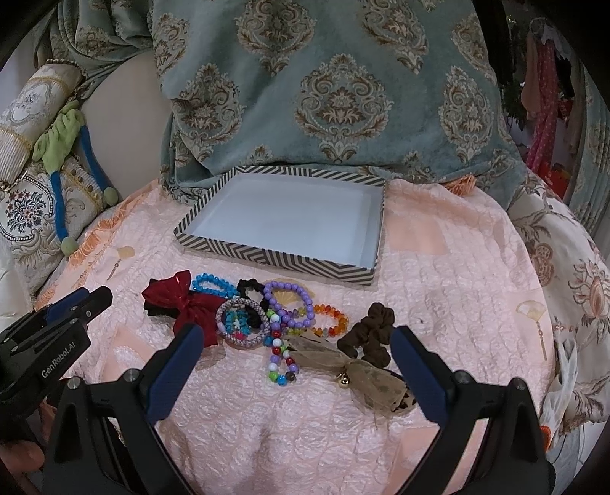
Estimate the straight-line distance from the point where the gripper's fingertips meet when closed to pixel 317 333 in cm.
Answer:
12.6

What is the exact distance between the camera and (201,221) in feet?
1.377

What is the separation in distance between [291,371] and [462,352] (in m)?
0.191

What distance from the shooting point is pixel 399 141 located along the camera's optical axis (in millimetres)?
409

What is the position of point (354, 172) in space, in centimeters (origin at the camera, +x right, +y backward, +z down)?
(12.1, -44.1, -17.9)

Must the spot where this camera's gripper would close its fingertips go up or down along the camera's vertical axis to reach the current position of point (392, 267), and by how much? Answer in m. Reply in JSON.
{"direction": "up", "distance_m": 0.026}

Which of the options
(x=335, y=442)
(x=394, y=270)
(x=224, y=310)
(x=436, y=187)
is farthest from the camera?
(x=436, y=187)

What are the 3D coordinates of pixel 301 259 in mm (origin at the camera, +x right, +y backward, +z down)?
(9, -293, 0)

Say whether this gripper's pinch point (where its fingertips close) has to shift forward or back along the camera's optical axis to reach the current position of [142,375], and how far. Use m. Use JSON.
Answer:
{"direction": "back", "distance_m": 0.066}

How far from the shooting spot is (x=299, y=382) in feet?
0.681

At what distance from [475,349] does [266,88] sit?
1.985ft

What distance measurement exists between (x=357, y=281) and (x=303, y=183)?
9.93 inches

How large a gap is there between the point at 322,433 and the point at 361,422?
36 mm

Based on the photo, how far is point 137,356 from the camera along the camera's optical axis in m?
0.234

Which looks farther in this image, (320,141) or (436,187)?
(320,141)

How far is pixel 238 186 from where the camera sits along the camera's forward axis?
0.479 meters

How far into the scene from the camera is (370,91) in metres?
0.375

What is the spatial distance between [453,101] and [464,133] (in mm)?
80

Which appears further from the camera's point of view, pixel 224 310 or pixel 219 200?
pixel 219 200

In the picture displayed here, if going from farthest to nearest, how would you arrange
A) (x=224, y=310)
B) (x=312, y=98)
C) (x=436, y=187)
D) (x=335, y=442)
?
(x=312, y=98), (x=436, y=187), (x=224, y=310), (x=335, y=442)

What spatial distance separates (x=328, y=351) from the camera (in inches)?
7.99

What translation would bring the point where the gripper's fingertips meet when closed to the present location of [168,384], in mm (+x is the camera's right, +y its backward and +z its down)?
(-49, 60, 11)

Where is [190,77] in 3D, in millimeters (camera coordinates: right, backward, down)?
(-222, -346, -389)

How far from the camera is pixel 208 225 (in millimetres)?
414

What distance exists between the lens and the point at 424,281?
278mm

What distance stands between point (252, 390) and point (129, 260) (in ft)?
1.225
